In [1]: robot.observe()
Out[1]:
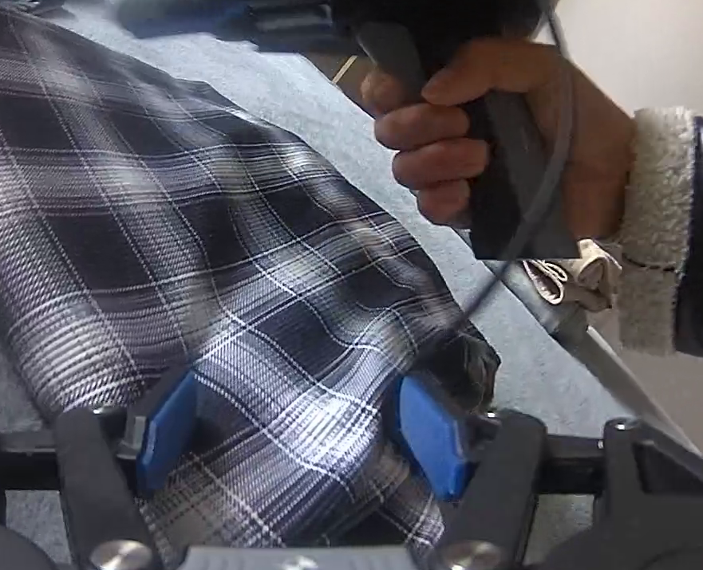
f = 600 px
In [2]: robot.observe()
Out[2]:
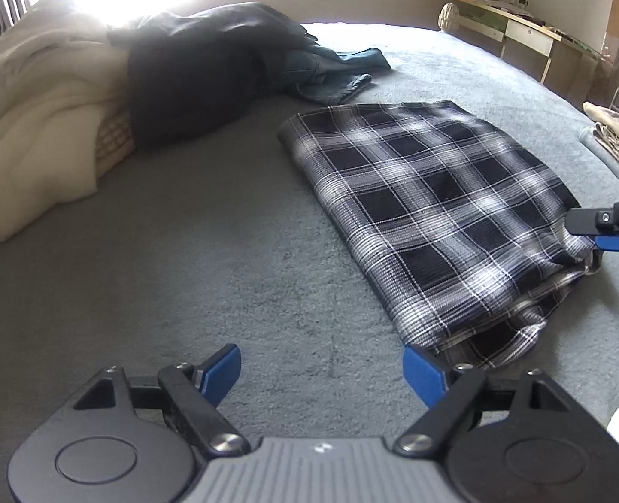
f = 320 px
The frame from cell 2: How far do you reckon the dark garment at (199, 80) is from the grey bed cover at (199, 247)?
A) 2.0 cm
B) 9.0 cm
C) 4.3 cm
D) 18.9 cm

D) 18.9 cm

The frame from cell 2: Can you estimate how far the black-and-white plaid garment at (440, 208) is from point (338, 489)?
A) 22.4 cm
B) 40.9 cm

A) 22.4 cm

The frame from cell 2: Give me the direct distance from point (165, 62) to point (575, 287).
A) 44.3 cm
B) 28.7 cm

A) 44.3 cm

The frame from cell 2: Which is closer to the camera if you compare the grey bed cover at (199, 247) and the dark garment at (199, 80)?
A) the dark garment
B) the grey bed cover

B) the grey bed cover

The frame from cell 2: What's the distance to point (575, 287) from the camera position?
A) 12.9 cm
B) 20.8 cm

B) 20.8 cm

